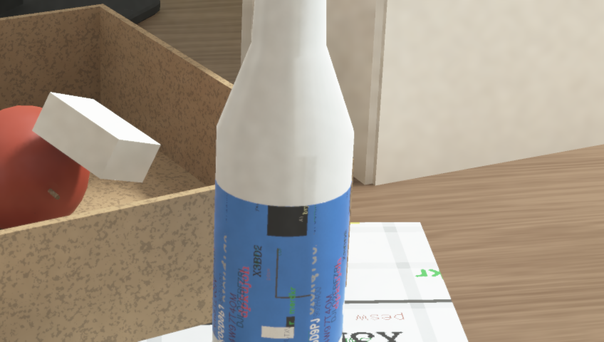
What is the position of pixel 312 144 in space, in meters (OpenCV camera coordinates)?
(0.004, -0.011, 0.651)

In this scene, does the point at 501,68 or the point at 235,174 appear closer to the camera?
the point at 235,174

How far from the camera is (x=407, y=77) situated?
0.951 m

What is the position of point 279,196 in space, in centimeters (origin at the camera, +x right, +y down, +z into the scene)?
(-0.9, 1.1, 65.6)

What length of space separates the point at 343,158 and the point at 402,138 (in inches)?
12.04

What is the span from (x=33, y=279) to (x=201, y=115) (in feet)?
0.769

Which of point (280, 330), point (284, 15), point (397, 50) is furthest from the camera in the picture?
point (397, 50)

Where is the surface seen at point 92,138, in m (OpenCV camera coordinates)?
(-0.110, -0.017, 0.811)

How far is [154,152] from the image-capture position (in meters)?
0.835

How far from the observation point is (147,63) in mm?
991

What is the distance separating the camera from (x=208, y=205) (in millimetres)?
771

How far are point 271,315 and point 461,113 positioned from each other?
0.339 m

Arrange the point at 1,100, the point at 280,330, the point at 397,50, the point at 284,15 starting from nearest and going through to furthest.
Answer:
the point at 284,15 < the point at 280,330 < the point at 397,50 < the point at 1,100

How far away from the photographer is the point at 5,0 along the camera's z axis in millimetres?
1227

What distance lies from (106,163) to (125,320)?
87mm

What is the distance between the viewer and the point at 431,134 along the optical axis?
0.977m

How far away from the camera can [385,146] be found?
963 millimetres

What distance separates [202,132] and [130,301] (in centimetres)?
19.8

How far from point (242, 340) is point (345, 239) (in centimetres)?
6.4

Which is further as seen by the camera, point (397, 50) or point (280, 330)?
point (397, 50)

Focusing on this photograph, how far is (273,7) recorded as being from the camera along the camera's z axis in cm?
64.1

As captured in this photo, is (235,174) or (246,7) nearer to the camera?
(235,174)

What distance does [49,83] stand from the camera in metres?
1.036
